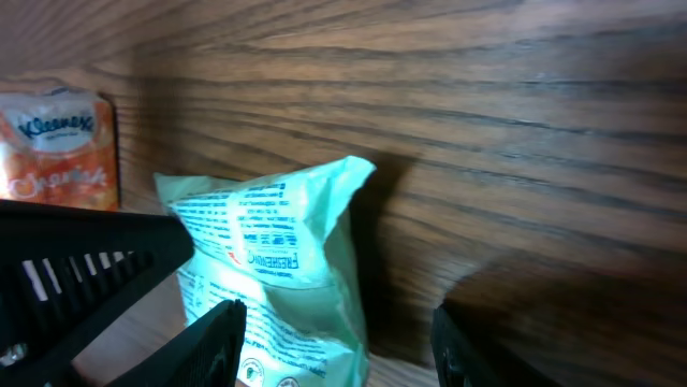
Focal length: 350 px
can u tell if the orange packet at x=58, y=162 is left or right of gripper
Left.

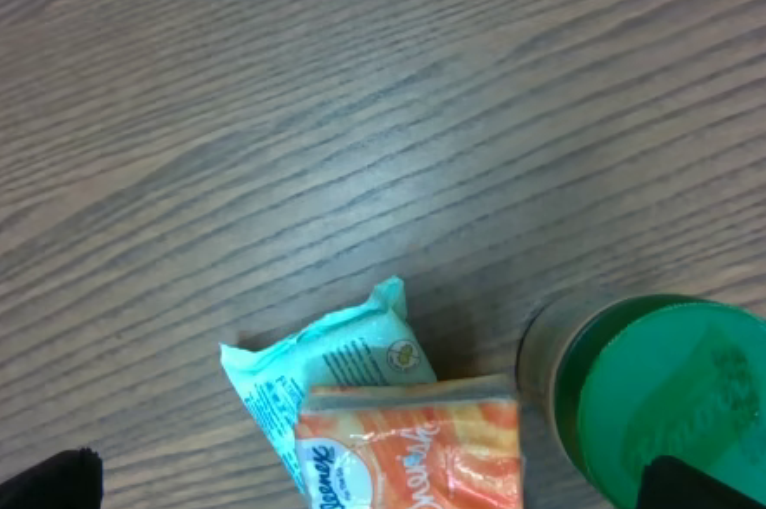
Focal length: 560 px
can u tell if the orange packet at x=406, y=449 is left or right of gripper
Right.

